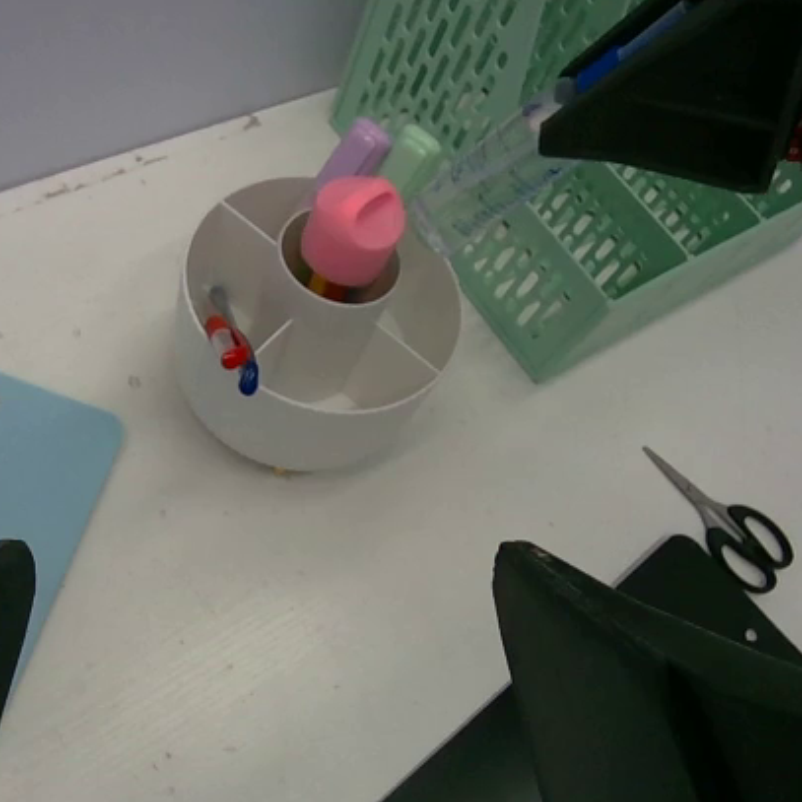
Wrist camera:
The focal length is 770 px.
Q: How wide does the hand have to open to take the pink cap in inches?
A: 1.5 inches.
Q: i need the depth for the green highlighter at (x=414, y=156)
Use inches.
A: 15.3 inches.
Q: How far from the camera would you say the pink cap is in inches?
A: 13.1 inches.
